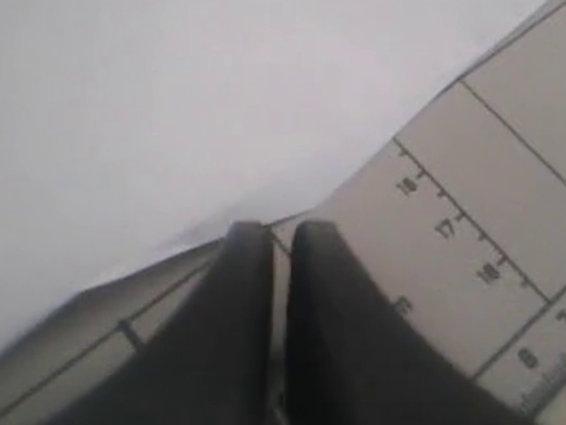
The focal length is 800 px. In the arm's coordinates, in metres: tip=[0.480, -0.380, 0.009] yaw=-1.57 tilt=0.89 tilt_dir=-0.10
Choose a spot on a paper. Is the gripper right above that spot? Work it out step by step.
Paper: at (105, 17)
Spot straight below the gripper: (277, 297)
Offset right in the picture ≈ -0.033 m
Offset up in the picture ≈ 0.052 m
Picture right, in the arm's axes = (cos(yaw), sin(yaw)) = (cos(-1.57), sin(-1.57)) = (0.001, -1.000)
Picture up, in the arm's axes = (-sin(yaw), cos(yaw)) = (1.000, 0.001)
Move = offset right × picture right + offset up × picture up = -0.033 × (0.001, -1.000) + 0.052 × (1.000, 0.001) = (0.052, 0.033) m
Goal = tip + move = (0.480, -0.380) + (0.052, 0.033) = (0.532, -0.347) m
Length of the move = √(0.052² + 0.033²) = 0.062 m
Lined up (within 0.02 m)? 0.062 ≥ 0.02, so no
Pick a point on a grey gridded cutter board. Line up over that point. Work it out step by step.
Grey gridded cutter board: at (523, 214)
Spot straight below the gripper: (277, 297)
Offset right in the picture ≈ 0.044 m
Offset up in the picture ≈ 0.018 m
Picture right, in the arm's axes = (cos(yaw), sin(yaw)) = (cos(-1.57), sin(-1.57)) = (0.001, -1.000)
Picture up, in the arm's axes = (-sin(yaw), cos(yaw)) = (1.000, 0.001)
Move = offset right × picture right + offset up × picture up = 0.044 × (0.001, -1.000) + 0.018 × (1.000, 0.001) = (0.018, -0.044) m
Goal = tip + move = (0.480, -0.380) + (0.018, -0.044) = (0.498, -0.424) m
Length of the move = √(0.018² + (-0.044)²) = 0.048 m
Lined up before the move (within 0.02 m)? 0.048 ≥ 0.02, so no
